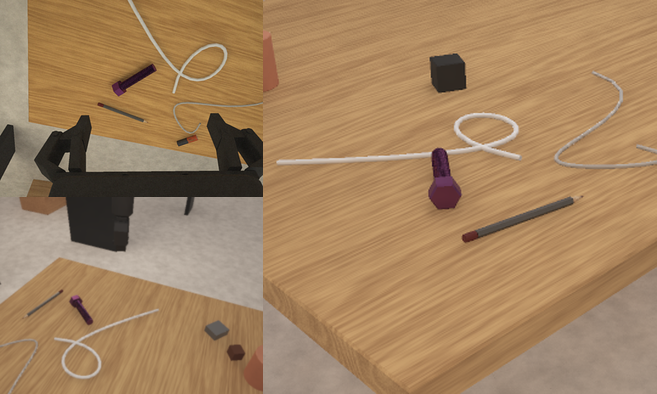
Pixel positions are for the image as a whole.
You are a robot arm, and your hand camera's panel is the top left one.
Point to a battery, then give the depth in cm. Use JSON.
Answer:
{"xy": [187, 140], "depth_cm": 48.6}

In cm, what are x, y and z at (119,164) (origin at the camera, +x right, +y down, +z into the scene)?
(-10.0, 54.8, 165.5)

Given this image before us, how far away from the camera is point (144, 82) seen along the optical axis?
1.274 feet

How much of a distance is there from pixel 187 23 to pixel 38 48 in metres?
0.251

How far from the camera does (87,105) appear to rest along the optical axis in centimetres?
42.6

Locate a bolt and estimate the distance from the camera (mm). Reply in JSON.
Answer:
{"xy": [132, 80], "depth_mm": 364}

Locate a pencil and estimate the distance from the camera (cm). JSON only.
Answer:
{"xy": [121, 112], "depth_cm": 43.1}

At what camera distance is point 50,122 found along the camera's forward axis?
0.458 meters

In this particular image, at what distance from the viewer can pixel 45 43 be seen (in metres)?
0.336

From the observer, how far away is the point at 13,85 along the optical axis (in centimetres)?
113.2

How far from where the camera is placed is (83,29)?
0.321 metres

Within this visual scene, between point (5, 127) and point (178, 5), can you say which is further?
point (5, 127)

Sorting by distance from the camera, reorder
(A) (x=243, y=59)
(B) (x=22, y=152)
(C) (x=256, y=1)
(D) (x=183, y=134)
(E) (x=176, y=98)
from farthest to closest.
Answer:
(B) (x=22, y=152)
(D) (x=183, y=134)
(E) (x=176, y=98)
(A) (x=243, y=59)
(C) (x=256, y=1)

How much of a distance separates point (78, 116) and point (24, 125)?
42.74 inches

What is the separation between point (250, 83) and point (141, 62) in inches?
8.68

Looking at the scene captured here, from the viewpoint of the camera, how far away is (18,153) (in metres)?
1.546

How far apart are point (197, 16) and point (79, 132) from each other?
26.4 centimetres

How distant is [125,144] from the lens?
1481 mm

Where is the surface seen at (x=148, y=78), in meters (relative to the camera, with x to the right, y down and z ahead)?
(0.033, -0.037, 0.383)

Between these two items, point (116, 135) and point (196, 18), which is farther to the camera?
point (116, 135)
